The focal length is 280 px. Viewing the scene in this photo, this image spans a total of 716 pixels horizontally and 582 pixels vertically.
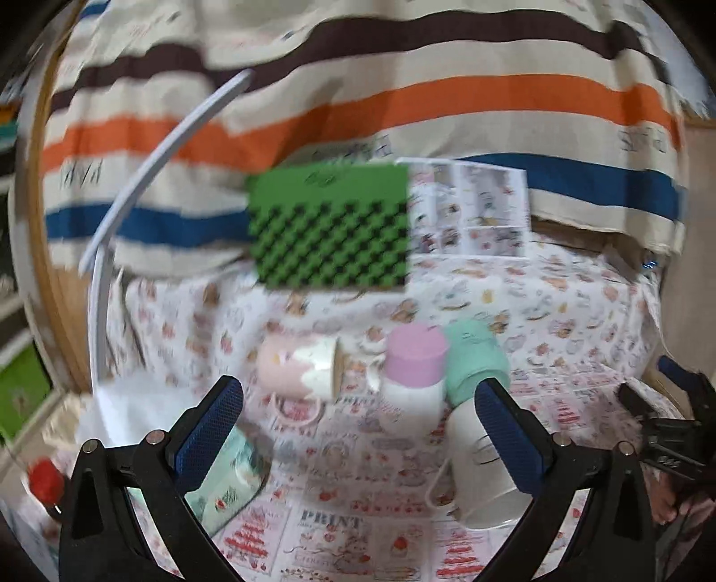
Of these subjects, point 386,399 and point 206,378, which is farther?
point 206,378

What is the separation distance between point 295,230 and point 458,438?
0.853 feet

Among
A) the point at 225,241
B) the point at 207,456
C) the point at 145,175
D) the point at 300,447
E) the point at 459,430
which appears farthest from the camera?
the point at 225,241

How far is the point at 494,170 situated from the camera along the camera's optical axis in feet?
1.262

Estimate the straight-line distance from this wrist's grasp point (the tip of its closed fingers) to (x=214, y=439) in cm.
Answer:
7.4

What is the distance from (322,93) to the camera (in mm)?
275

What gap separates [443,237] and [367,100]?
23.3 cm

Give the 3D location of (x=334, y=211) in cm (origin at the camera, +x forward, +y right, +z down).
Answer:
(27.1, -2.3, -8.9)

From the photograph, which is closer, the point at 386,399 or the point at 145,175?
the point at 145,175

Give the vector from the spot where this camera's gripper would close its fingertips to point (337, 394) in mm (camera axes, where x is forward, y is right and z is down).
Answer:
(203, -24, 86)

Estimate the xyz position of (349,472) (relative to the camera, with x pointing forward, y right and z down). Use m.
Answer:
(0.234, -0.007, 0.172)

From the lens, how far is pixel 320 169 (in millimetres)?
253

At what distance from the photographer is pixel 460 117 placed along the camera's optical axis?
34.3cm

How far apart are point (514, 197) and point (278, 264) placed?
390 mm

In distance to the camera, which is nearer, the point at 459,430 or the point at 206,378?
the point at 459,430

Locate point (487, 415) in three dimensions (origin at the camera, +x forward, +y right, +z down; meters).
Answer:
(0.093, 0.052, 0.046)

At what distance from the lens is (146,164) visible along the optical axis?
155 millimetres

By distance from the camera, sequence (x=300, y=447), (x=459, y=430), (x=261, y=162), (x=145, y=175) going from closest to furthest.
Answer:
1. (x=145, y=175)
2. (x=459, y=430)
3. (x=300, y=447)
4. (x=261, y=162)

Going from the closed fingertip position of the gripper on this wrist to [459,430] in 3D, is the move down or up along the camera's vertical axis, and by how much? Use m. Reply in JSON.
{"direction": "down", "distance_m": 0.083}

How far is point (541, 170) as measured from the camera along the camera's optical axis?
34.8 centimetres

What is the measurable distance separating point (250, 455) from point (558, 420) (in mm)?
359

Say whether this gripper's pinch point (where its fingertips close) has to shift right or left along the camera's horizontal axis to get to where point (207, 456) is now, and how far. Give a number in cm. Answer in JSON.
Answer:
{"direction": "left", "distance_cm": 5.0}

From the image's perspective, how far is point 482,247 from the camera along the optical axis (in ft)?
1.298

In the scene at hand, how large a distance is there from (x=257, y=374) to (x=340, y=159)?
32.5 cm

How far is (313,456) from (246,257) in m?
0.297

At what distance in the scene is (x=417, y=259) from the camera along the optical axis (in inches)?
15.00

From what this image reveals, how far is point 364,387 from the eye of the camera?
14.10 inches
